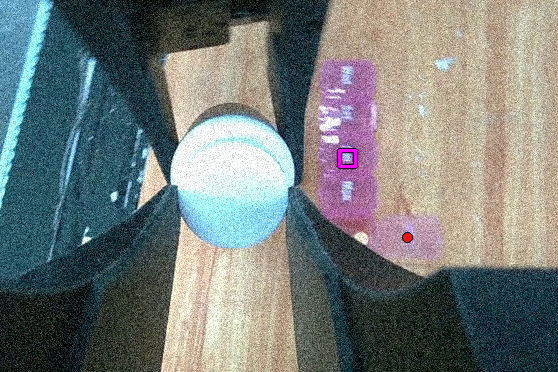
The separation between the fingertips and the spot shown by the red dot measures 17.4 cm.
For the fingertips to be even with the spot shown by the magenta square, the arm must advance 9.9 cm.
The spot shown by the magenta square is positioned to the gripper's right.
